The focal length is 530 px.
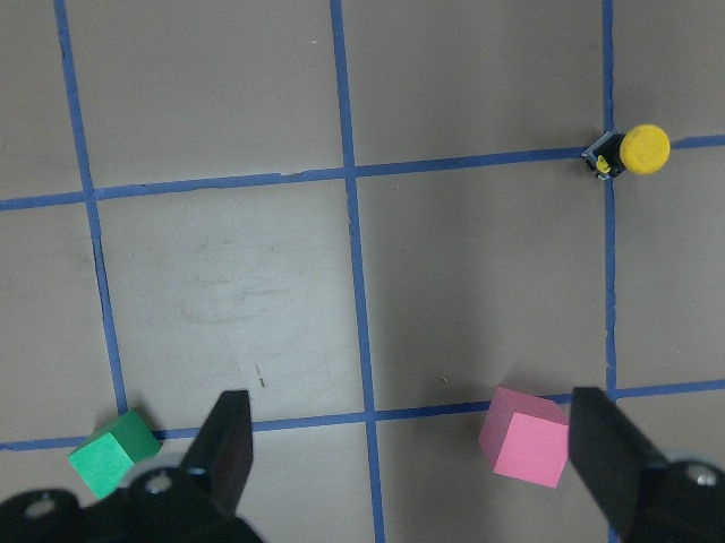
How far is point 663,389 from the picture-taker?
0.525 metres

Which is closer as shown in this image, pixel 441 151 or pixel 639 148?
pixel 639 148

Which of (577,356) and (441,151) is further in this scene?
(577,356)

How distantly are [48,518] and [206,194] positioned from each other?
42.3 centimetres

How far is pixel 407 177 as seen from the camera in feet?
1.595

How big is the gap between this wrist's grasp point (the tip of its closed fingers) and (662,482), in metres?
0.074

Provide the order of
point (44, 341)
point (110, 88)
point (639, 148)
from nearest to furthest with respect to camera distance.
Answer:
point (639, 148) < point (110, 88) < point (44, 341)

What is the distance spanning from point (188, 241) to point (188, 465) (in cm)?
41.1

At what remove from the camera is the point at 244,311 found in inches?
19.82

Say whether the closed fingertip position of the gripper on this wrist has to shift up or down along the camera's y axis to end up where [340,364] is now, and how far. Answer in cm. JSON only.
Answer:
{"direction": "down", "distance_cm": 5.4}

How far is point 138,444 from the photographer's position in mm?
493

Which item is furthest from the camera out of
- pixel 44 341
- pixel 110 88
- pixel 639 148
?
pixel 44 341

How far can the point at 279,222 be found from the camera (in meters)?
0.490

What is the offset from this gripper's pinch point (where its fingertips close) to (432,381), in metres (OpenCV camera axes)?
(0.048, 0.071, 0.359)

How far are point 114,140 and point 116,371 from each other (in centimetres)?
21.8

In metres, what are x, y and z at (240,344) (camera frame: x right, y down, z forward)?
(-0.126, 0.072, 0.509)

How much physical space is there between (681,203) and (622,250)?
0.069 meters

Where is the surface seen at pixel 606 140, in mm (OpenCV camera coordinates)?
(207, -114, 465)

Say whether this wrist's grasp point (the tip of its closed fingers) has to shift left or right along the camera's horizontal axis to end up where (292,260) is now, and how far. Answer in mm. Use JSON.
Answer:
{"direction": "left", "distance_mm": 85}

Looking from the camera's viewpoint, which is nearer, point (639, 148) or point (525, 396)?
point (639, 148)

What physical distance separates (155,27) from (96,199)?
16.2 cm

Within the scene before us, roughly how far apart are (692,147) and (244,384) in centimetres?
47.7

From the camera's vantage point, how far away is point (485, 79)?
0.473 m

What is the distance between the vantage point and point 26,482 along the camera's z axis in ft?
1.725

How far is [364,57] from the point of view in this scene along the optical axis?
46.8 cm

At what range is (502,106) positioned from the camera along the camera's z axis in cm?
47.7

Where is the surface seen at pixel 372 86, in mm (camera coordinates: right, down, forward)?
(0, -164, 473)
